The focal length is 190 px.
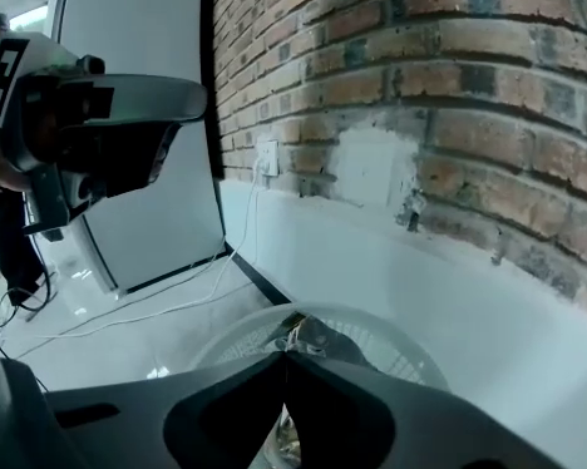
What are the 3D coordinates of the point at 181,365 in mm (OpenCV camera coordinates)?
(-284, 324, 365)

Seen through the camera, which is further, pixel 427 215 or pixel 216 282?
pixel 216 282

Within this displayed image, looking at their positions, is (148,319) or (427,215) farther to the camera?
(148,319)

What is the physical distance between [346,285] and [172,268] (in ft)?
2.301

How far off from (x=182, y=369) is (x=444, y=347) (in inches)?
21.61

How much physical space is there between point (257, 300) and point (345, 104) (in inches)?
22.23

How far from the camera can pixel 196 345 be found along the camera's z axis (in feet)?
1.385

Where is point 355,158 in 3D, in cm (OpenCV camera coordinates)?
(10.2, -12.6, 30.0)

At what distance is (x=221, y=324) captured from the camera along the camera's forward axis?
1.623 feet

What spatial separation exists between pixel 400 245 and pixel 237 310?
19.47 inches

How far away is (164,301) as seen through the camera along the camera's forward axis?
563 mm

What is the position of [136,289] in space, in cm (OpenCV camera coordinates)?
(-63.1, 20.3, 60.2)

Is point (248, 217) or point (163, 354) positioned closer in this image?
point (163, 354)

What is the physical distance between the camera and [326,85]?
294mm

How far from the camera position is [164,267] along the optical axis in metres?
0.671

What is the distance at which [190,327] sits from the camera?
0.474 meters

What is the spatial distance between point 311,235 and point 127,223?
0.642 metres

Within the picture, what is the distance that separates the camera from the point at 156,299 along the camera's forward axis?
57.1cm

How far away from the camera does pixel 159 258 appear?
65.0 cm

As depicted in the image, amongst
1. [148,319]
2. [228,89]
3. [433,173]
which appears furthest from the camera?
[228,89]

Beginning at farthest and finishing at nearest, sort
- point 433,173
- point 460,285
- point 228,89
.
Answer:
point 228,89
point 433,173
point 460,285

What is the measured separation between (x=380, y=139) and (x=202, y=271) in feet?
2.447

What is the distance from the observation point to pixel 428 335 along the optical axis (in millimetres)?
222
